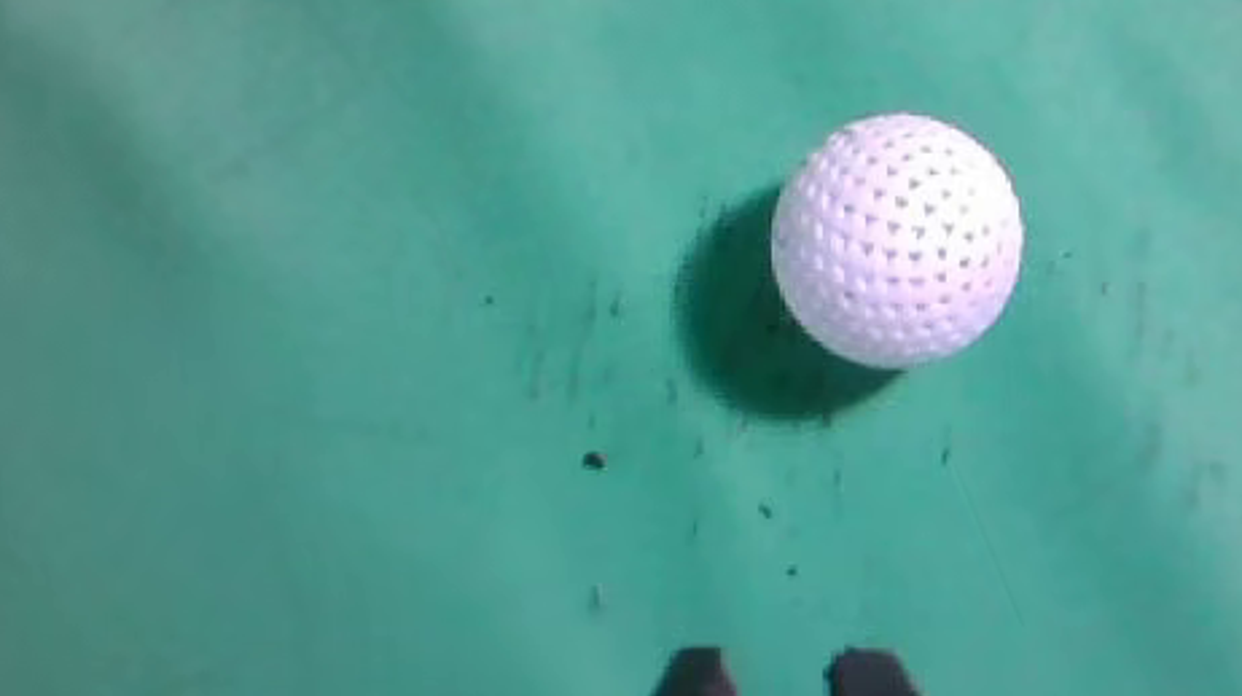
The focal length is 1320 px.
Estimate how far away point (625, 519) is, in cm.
23.1
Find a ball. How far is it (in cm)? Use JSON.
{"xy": [901, 237], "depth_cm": 20.2}
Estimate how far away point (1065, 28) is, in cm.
24.0
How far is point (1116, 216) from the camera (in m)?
0.24
